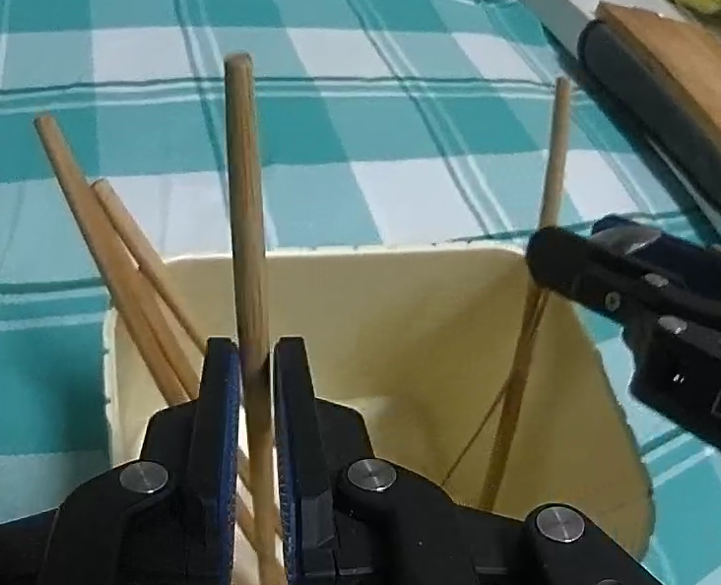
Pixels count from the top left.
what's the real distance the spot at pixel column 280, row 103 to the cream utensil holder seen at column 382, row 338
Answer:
approximately 0.256 m
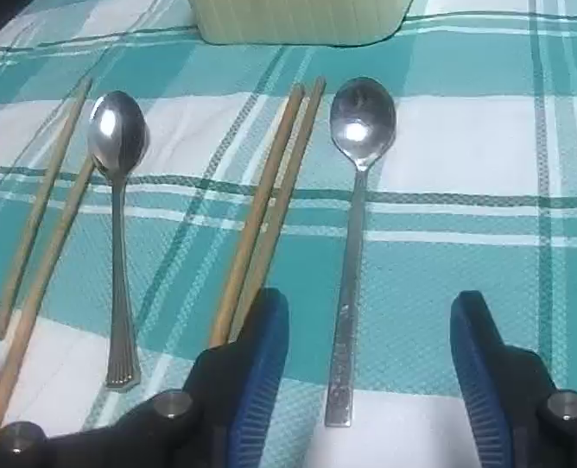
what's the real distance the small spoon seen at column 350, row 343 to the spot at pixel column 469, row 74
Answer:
approximately 0.182 m
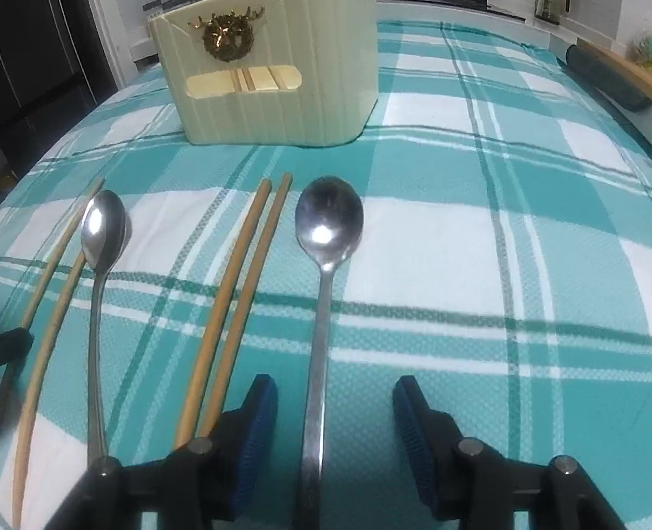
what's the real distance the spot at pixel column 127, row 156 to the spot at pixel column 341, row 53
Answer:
approximately 0.230 m
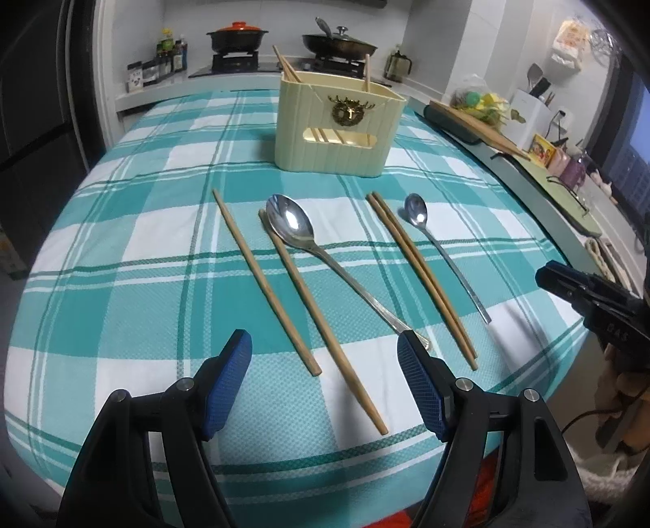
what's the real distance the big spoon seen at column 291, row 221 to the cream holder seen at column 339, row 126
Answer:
approximately 0.147 m
